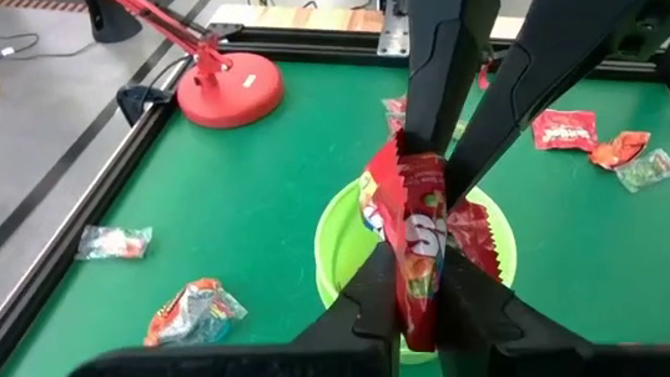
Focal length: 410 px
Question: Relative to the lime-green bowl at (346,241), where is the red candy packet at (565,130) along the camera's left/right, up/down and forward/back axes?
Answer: 10.8in right, 4.9in up, 7.2in forward

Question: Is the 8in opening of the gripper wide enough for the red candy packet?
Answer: yes

